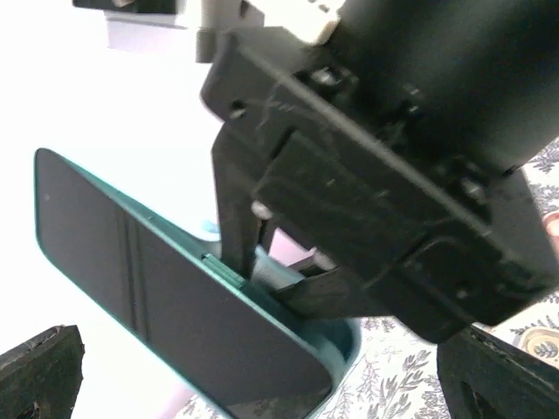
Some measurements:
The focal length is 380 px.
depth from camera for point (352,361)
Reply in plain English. 12.3cm from the camera.
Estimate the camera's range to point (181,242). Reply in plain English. The camera is 12.5cm from point (181,242).
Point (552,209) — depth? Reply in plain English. Maybe 42.9cm.
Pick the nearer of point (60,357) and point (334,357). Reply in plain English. Looks like point (60,357).
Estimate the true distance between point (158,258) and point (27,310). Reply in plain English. approx 37.3cm
